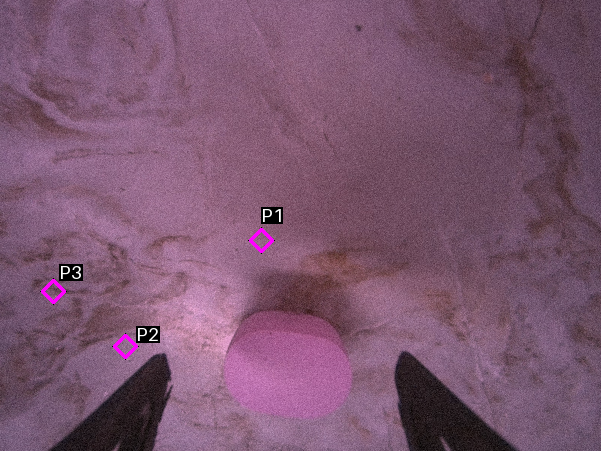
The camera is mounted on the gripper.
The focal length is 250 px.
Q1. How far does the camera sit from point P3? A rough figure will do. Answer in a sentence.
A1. In this image, the depth of point P3 is roughly 13 centimetres.

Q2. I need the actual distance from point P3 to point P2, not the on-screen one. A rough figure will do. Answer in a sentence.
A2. A string stretched from point P3 to point P2 would measure 5 centimetres.

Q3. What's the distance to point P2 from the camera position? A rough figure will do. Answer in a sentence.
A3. The distance from the camera to point P2 is 14 centimetres.

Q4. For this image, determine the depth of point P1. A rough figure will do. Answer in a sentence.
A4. From the lens, point P1 is about 13 centimetres away.

